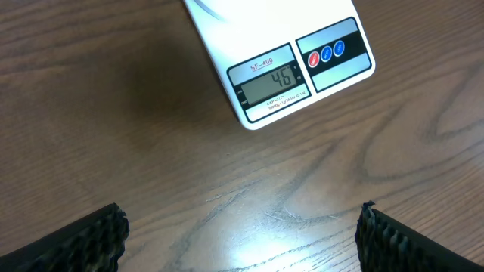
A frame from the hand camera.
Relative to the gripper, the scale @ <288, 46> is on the right.
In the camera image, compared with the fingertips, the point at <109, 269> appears lower.
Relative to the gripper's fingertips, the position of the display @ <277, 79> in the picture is higher.
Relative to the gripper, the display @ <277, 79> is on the right.
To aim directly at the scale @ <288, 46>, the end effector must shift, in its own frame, up.
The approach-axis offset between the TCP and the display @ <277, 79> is 16.0 cm.
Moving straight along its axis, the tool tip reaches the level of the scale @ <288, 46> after 17.5 cm.
